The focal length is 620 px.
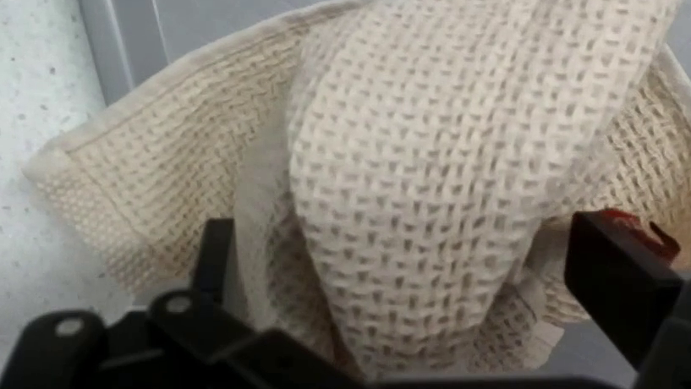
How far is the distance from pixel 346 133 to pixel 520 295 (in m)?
0.080

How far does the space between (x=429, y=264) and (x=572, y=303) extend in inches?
3.11

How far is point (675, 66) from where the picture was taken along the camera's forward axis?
0.199 m

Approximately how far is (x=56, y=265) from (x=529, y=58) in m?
0.179

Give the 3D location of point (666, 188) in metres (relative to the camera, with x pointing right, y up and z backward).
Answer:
(0.103, 0.002, -0.210)

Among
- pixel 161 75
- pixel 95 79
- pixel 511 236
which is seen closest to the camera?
pixel 511 236

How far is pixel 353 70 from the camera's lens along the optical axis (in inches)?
5.75

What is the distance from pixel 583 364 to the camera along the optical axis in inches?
9.21

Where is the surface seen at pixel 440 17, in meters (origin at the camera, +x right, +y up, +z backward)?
(0.023, 0.044, -0.155)

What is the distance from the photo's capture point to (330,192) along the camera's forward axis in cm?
13.6

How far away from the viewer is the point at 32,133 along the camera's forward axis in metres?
0.212

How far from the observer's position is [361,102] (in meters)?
0.142

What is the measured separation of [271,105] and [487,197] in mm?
91

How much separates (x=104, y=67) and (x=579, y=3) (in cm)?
13.9

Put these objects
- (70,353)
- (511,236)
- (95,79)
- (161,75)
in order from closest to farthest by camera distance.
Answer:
(70,353) → (511,236) → (161,75) → (95,79)

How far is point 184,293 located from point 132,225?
0.295 ft

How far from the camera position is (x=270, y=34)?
192 millimetres

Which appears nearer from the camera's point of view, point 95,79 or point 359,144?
point 359,144

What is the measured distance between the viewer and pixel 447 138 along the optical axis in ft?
0.445

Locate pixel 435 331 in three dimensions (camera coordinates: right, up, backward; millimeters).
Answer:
(20, -30, -139)

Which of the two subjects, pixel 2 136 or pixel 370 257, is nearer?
pixel 370 257

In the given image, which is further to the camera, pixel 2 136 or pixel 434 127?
pixel 2 136

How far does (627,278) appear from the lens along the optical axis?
5.46 inches
